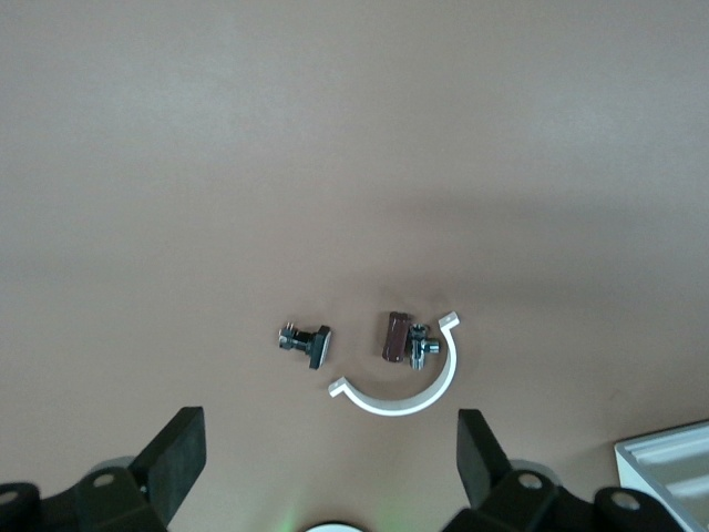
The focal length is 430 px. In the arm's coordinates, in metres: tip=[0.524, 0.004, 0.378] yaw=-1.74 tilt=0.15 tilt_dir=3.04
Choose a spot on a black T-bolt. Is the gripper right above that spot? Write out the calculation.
Black T-bolt: pixel (307, 344)
Where the gripper would land: (346, 246)
Error right in the picture ≈ -0.054 m
Error up in the picture ≈ -0.126 m
Picture right, in the arm's axes = (cos(yaw), sin(yaw)) = (cos(-1.74), sin(-1.74)) = (-0.168, -0.986)
Picture up, in the arm's axes = (-sin(yaw), cos(yaw)) = (0.986, -0.168)
Move = error right × picture right + error up × picture up = -0.054 × (-0.168, -0.986) + (-0.126) × (0.986, -0.168) = (-0.115, 0.074) m
Goal = tip + move = (0.524, 0.004) + (-0.115, 0.074) = (0.409, 0.078) m
Distance to move = √((-0.115)² + 0.074²) = 0.137 m
Lined up (within 0.02 m)? 0.137 ≥ 0.02, so no
